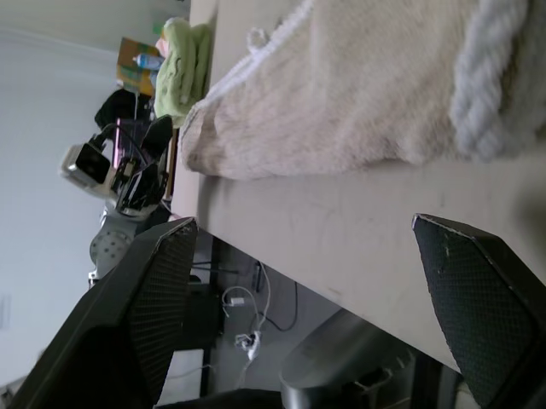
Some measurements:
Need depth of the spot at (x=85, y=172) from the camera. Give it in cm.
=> Around 38.3 cm.
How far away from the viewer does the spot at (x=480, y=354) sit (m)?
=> It's roughly 0.069 m from the lens.
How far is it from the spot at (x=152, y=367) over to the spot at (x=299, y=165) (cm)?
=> Around 14.8 cm.
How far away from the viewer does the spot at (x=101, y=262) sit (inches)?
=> Somewhere near 17.1 in.
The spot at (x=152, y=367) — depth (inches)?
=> The spot at (x=152, y=367) sits about 2.6 in away.
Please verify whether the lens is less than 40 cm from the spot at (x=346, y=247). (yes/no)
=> Yes.
